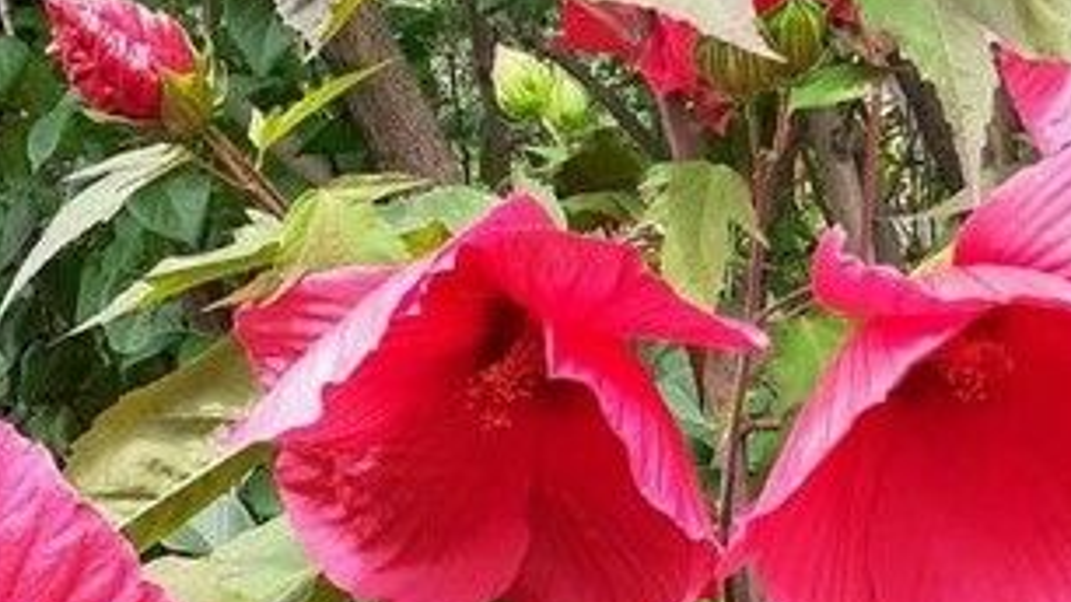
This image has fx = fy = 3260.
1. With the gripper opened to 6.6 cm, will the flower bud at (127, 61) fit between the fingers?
yes
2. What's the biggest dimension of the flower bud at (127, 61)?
5.5 cm
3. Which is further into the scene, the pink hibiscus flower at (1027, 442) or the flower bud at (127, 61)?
the flower bud
